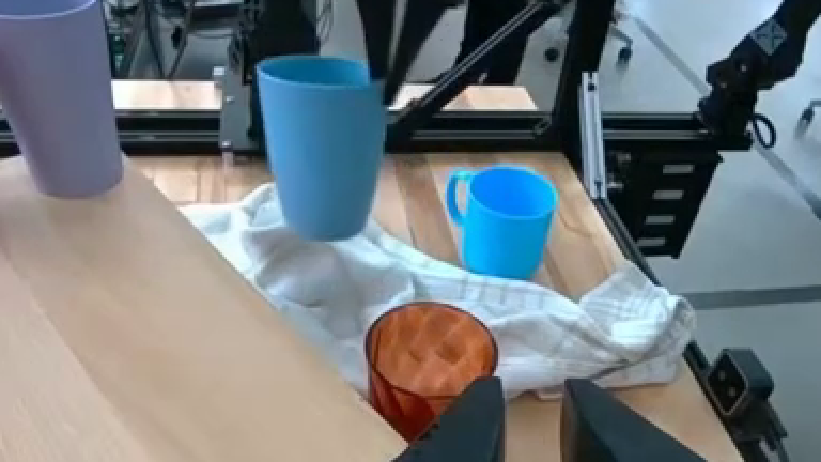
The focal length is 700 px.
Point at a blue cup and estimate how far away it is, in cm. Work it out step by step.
Location: (509, 199)
Edge pixels: (502, 167), (502, 276)
Size in pixels = 276 - 167 = 109 px
Actual size ~ 10.9 cm
Distance from the camera = focal length * actual size / size in pixels = 700 * 10.9 / 109 = 70.0 cm
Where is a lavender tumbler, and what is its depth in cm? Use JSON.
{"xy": [69, 82], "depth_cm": 43.0}
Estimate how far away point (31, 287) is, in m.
0.409
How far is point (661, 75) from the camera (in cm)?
318.7
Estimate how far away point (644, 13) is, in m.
3.707
